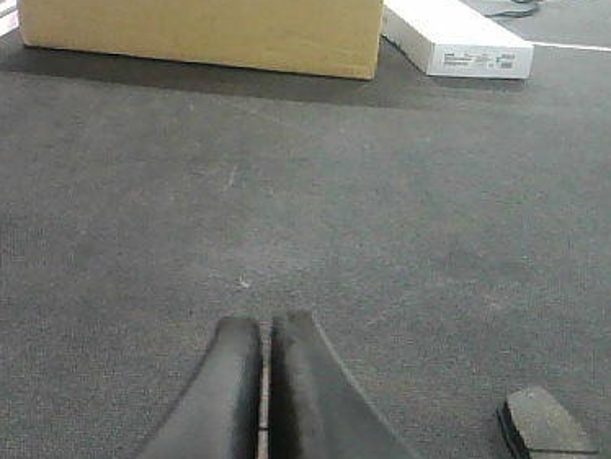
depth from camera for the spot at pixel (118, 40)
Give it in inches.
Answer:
About 39.2 in
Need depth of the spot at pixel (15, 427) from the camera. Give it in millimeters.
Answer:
About 373 mm
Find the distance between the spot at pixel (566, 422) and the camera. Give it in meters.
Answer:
About 0.399 m
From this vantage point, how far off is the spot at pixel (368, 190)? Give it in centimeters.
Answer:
About 67.3 cm
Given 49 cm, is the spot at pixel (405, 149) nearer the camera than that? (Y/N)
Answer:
N
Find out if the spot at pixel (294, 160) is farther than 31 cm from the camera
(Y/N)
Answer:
Y
